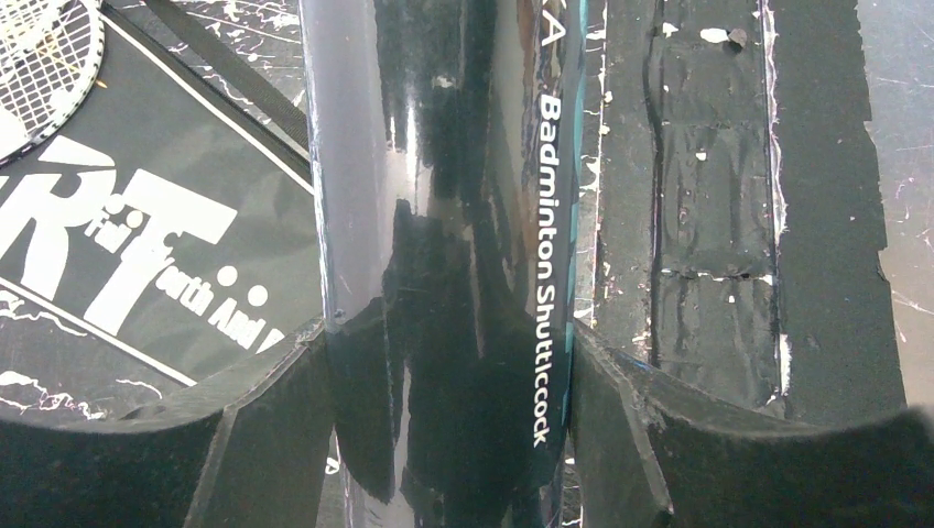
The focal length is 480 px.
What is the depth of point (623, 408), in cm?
8.4
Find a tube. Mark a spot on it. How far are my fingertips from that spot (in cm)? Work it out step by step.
Where the fingertips would meet: at (451, 325), depth ≈ 14.9 cm
Tube: at (445, 77), depth ≈ 8.6 cm
Forward = object depth − fingertip depth = 8.6 − 14.9 = -6.3 cm
Right of the fingertips ≈ 0.0 cm
Down from the fingertips ≈ -5.2 cm
Distance = √(forward² + right² + down²) = √((-6.3)² + 0.0² + (-5.2)²) = 8.2 cm
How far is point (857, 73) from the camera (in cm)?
29.0
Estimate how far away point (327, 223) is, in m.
0.102
